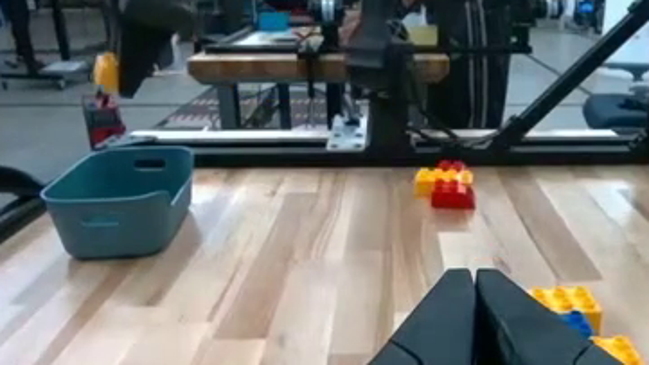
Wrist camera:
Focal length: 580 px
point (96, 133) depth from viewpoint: 363.2 cm
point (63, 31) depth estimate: 478.7 cm
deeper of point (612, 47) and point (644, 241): Point (612, 47)
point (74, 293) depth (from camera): 49.6 cm
